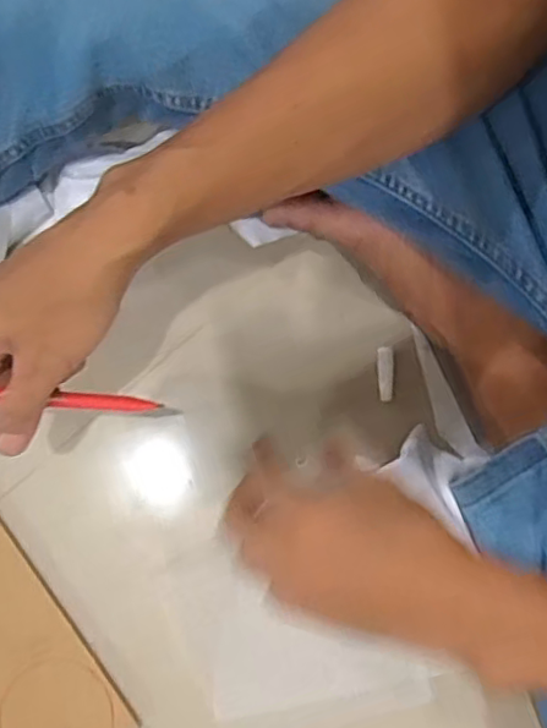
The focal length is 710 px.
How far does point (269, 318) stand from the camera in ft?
1.70

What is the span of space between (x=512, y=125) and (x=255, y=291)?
20.7cm

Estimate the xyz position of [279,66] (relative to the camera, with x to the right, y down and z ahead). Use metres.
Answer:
(0.003, -0.149, 0.346)

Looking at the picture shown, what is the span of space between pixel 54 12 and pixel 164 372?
243mm

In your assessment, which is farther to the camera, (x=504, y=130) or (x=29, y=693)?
(x=29, y=693)

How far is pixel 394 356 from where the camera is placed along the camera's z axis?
51.1 centimetres

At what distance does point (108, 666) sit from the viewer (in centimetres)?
47.0

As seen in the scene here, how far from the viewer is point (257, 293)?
0.52 metres

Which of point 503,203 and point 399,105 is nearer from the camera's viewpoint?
point 399,105

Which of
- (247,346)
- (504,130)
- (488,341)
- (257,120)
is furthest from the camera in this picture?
(247,346)

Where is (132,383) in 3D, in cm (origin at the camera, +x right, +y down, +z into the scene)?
(-9.9, 1.4, 49.8)

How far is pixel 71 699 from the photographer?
18.28 inches

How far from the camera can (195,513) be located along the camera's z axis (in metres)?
0.49

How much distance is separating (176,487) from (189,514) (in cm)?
2.0

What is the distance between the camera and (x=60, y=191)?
19.79 inches

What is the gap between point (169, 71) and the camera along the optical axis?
401 millimetres

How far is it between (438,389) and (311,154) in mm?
226

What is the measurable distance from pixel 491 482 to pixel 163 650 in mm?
236

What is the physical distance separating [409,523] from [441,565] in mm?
25

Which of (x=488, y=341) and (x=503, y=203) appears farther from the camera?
(x=488, y=341)

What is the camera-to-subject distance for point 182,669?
1.561 ft

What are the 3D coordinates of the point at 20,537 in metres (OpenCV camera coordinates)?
(-0.169, 0.116, 0.479)

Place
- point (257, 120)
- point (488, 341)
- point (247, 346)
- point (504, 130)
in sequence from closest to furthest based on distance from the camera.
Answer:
point (257, 120) < point (504, 130) < point (488, 341) < point (247, 346)
